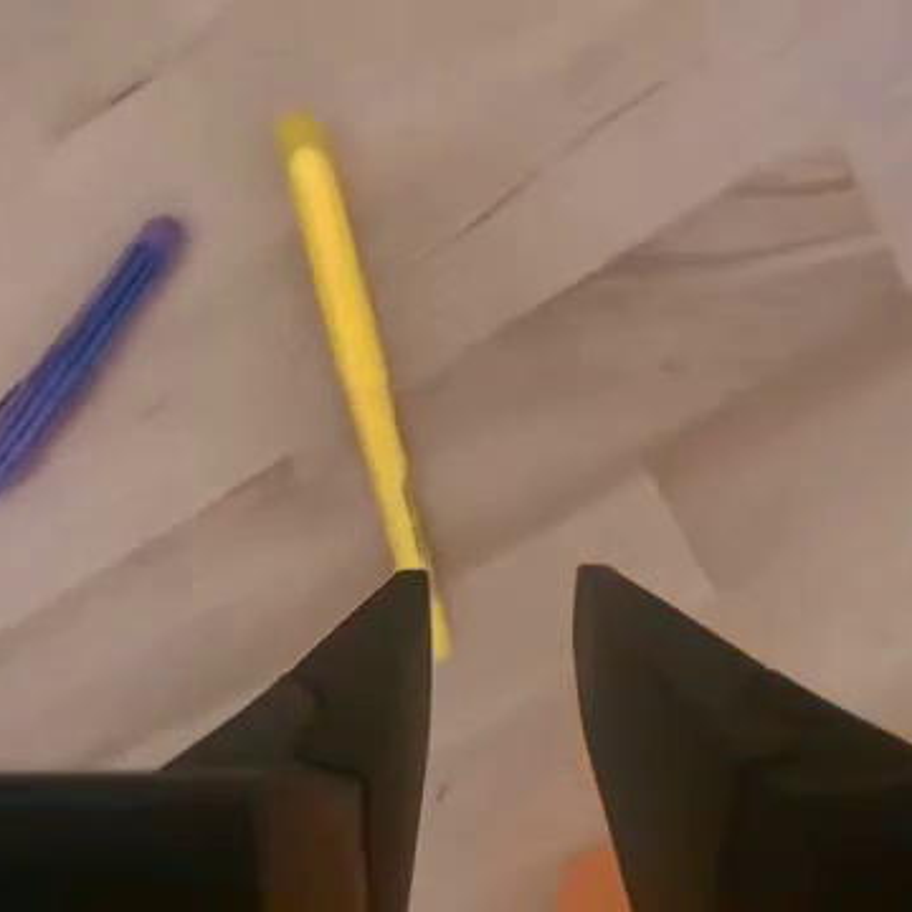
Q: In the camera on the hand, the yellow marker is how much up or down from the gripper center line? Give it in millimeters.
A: Up by 49mm.
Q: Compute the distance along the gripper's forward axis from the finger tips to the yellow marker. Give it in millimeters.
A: 98mm.
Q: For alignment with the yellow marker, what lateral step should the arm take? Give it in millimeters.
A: Left by 36mm.
